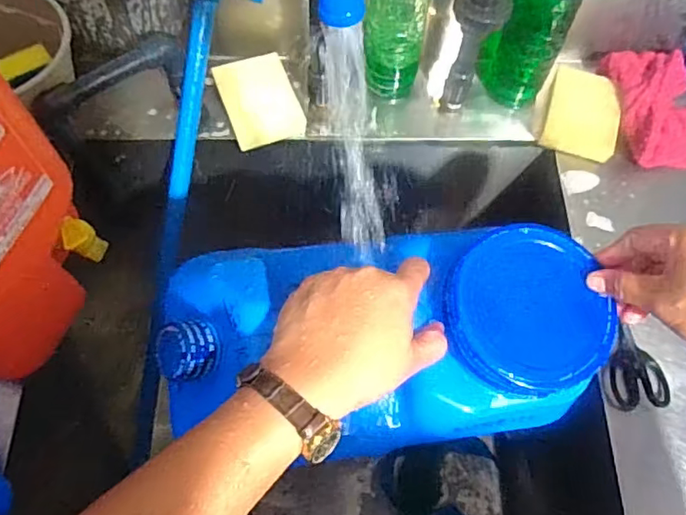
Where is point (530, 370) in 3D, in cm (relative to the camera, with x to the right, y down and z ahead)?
(12.8, 7.7, 37.8)

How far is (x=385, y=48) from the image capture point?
59.4cm

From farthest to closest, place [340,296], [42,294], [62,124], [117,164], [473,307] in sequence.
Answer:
[117,164] > [62,124] > [42,294] > [473,307] > [340,296]

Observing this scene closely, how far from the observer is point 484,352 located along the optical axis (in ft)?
1.236

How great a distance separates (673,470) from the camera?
483mm

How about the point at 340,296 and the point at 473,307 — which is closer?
the point at 340,296

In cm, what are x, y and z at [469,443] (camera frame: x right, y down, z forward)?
(18.5, 27.0, 80.9)

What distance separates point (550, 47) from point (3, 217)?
0.513 metres

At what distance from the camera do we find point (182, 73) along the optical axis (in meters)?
0.585

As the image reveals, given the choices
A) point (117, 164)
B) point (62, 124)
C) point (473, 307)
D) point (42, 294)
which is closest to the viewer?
point (473, 307)

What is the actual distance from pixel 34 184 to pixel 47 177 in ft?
0.041

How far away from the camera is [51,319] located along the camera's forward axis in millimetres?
482

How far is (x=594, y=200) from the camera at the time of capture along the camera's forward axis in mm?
596

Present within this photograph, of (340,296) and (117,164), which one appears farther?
(117,164)

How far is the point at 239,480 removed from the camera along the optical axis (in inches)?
11.17

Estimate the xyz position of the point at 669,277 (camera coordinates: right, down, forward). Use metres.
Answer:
(0.206, 0.012, 0.348)

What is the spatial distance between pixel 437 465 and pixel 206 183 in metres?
0.503

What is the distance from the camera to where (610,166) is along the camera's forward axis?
61.2 cm

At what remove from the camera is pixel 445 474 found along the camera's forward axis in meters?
0.795

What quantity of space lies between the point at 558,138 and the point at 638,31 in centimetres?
17.0

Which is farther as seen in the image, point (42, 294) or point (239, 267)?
point (42, 294)

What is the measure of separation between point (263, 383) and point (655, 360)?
395 millimetres

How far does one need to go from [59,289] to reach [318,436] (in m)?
0.292
